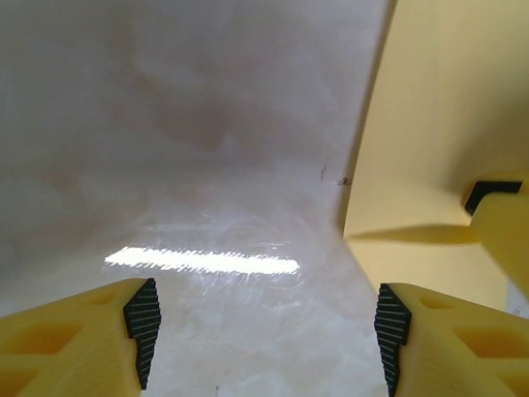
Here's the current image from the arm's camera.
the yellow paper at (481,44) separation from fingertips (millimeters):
119
